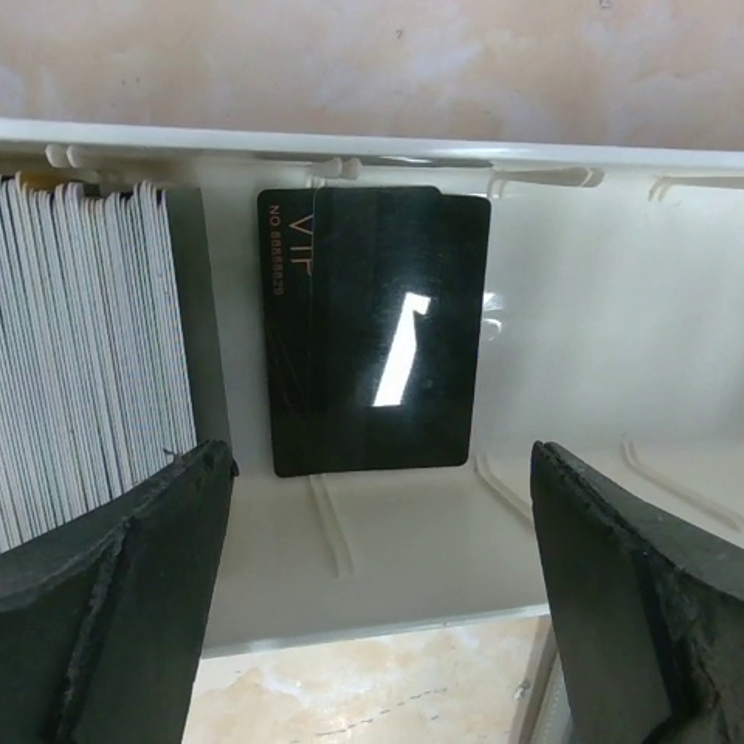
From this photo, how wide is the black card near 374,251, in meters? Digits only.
0.07
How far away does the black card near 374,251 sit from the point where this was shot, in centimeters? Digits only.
20
